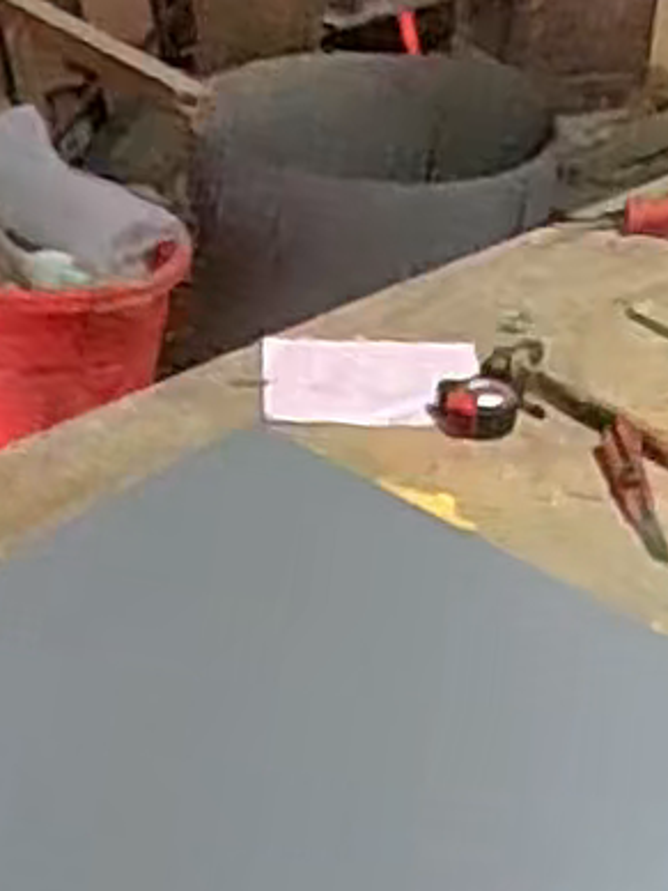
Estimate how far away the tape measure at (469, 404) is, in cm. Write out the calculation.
Opposite edges: (428, 406), (522, 406)
Real size ~ 8.9 cm
Size in the image = 522 - 428 = 94 px
Focal length ~ 1560 px
Depth = focal length * real size / size in the image = 1560 * 8.9 / 94 = 147.7 cm
